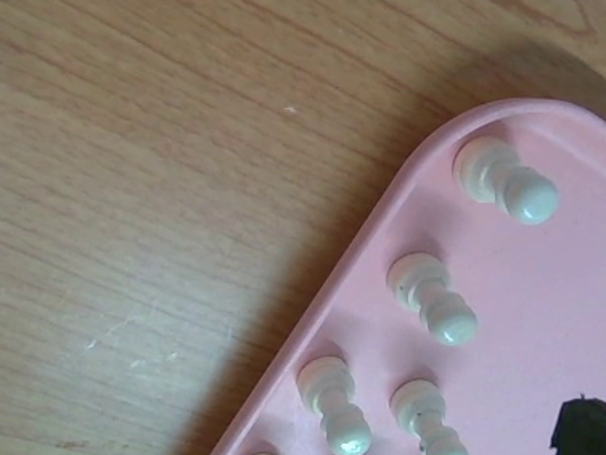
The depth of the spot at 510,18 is 15.4 cm.
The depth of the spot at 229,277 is 16.6 cm.
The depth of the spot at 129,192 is 15.0 cm.
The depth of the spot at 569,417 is 9.4 cm.
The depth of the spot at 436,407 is 18.6 cm.
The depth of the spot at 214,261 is 16.3 cm.
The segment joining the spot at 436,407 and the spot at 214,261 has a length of 7.9 cm.
